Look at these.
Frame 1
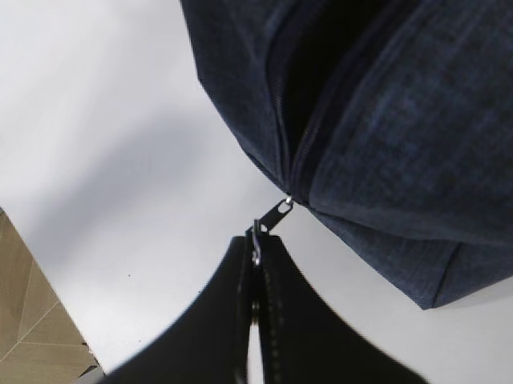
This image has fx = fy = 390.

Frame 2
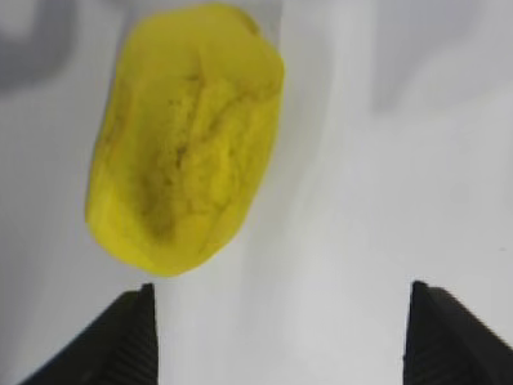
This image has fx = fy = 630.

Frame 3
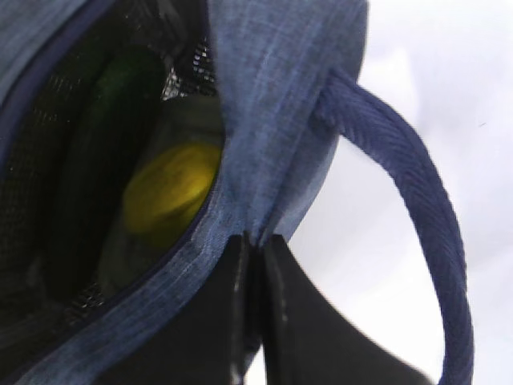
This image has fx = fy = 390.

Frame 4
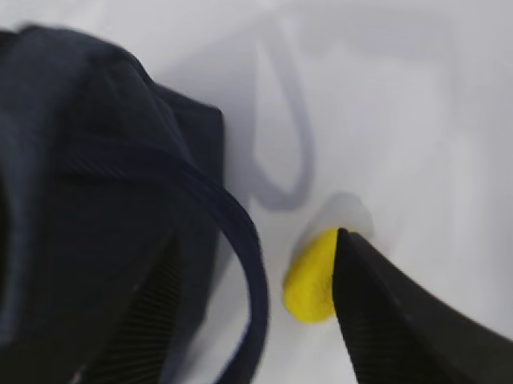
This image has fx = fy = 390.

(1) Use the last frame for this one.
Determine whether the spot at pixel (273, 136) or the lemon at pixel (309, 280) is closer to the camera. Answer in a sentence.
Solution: Pretty sure it's the lemon at pixel (309, 280).
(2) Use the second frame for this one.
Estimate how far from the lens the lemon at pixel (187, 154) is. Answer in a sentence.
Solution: That's 5.3 in.
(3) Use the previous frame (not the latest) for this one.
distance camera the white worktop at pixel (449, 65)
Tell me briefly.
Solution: Somewhere near 12.1 in.
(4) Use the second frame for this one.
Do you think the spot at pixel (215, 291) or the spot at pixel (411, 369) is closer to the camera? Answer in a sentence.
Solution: The spot at pixel (411, 369) sits closer.
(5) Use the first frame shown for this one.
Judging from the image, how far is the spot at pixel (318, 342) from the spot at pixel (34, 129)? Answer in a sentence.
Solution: My estimate is 13.3 in.
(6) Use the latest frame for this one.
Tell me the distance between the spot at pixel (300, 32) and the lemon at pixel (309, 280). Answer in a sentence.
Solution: I'd say 8.3 in.
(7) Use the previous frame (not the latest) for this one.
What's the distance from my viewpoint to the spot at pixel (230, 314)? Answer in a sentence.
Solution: That's 3.0 in.
